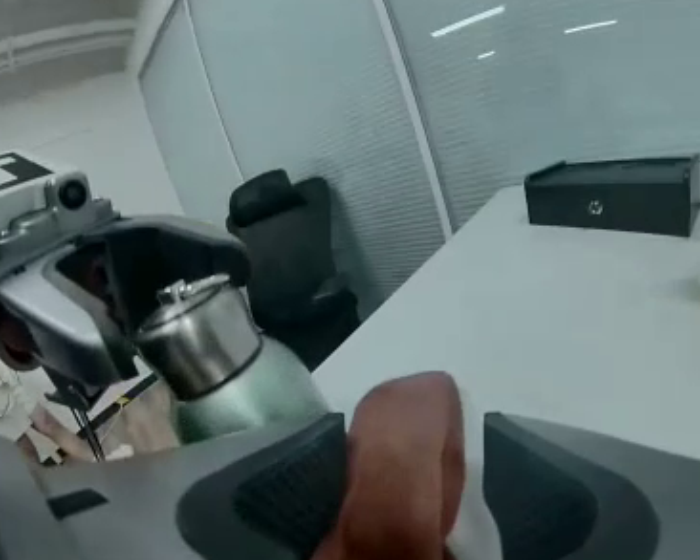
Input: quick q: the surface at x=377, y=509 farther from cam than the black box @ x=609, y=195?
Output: nope
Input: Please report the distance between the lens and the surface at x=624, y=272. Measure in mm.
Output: 209 millimetres
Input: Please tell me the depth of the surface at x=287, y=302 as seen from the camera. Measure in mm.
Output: 1254 millimetres
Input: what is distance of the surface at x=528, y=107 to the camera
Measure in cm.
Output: 63 centimetres
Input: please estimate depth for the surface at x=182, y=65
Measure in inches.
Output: 58 inches
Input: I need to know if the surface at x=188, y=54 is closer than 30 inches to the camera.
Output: nope
